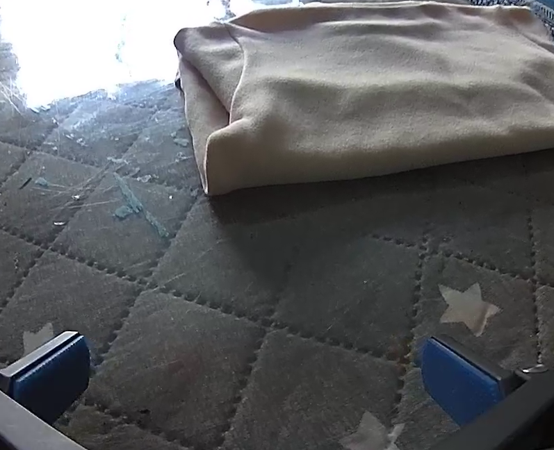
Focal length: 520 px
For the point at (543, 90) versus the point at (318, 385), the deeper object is the point at (543, 90).
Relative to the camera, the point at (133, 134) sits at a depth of 267 millimetres.
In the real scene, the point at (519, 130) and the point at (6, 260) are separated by 262 millimetres, point to point.
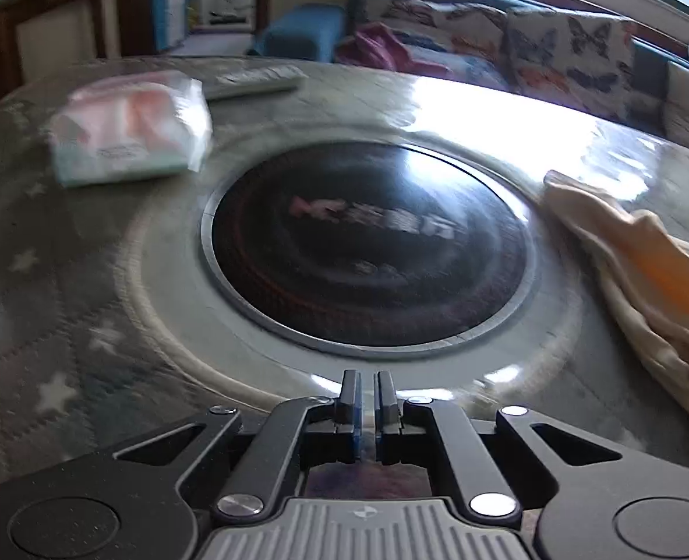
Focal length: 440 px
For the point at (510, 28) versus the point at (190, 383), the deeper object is the point at (510, 28).
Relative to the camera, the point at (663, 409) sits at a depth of 193 millimetres.
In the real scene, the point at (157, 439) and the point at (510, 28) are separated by 1912 millimetres, point to point.
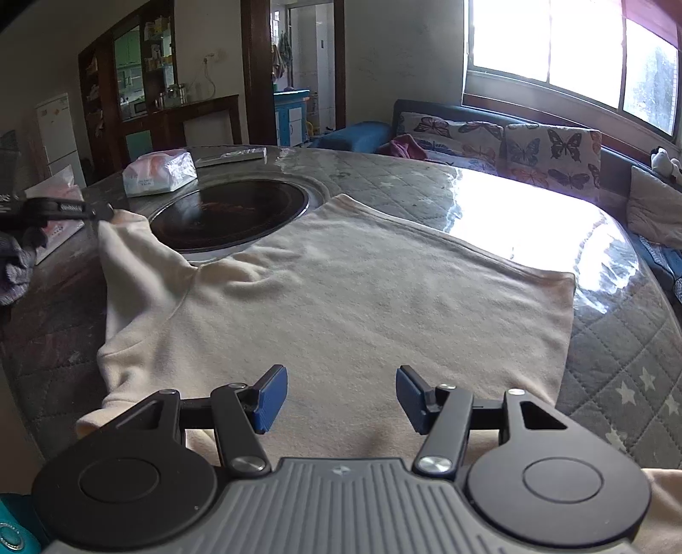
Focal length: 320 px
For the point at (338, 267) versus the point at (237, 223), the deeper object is the point at (237, 223).
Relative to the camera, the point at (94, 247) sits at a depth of 340 millimetres.
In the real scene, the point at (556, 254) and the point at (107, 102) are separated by 4785 millimetres, point to point.
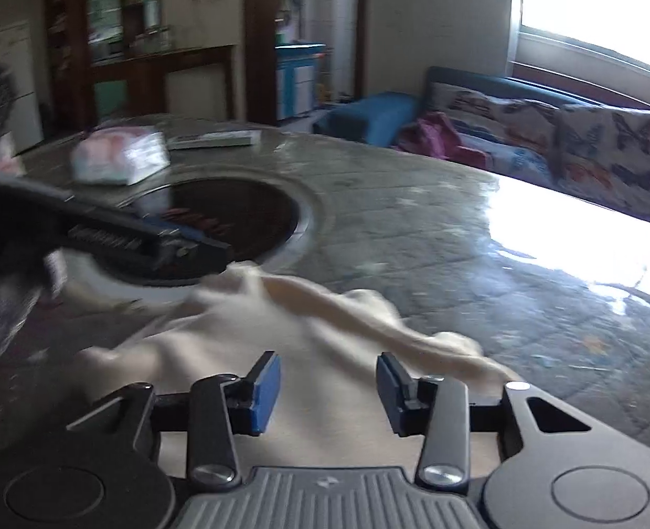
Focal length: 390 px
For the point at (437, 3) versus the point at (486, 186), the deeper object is the point at (437, 3).
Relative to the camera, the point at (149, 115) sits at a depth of 862 millimetres.
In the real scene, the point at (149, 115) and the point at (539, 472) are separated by 1027 millimetres, point to point.
